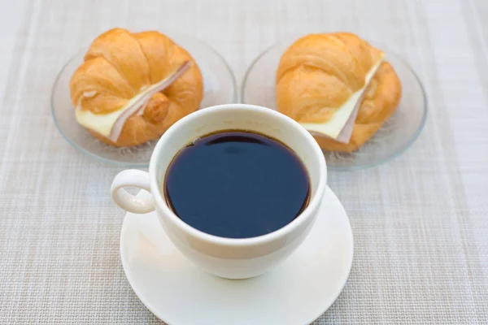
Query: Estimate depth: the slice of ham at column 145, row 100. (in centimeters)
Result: 59.0 centimetres
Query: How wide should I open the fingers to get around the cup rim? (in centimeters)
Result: 9.9 centimetres
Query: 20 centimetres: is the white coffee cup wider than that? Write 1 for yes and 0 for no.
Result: 0
